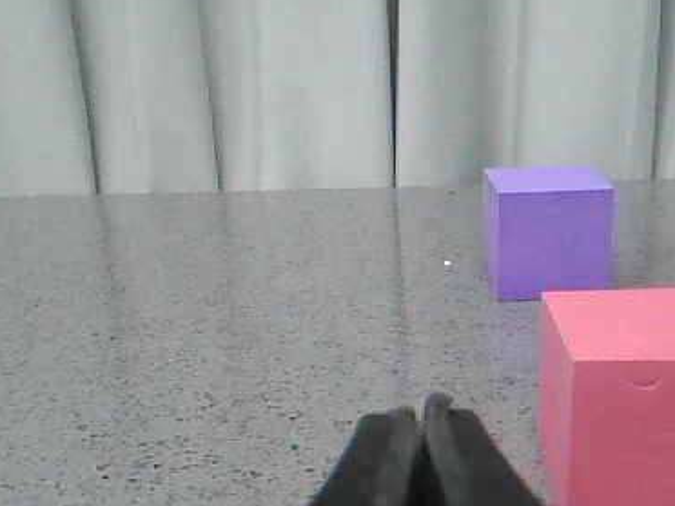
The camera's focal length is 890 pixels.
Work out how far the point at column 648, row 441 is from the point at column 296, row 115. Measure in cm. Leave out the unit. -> 50.3
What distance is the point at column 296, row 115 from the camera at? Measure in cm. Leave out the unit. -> 71.4
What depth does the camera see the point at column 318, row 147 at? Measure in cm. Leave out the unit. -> 71.9
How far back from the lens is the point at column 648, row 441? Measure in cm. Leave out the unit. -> 25.5
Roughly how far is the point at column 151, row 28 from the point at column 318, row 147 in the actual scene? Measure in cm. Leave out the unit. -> 15.2
